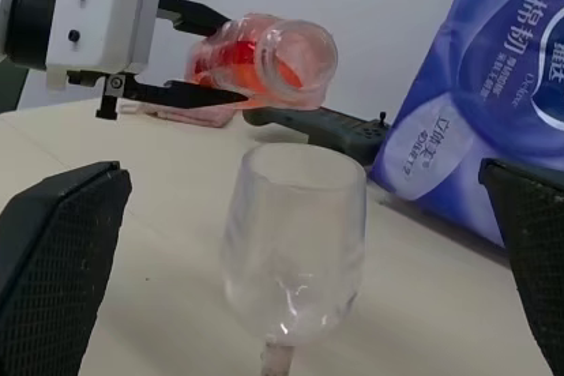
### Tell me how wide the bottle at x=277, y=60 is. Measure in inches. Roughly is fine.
Probably around 2 in.

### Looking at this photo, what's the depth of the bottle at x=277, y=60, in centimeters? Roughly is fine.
27 cm or so.

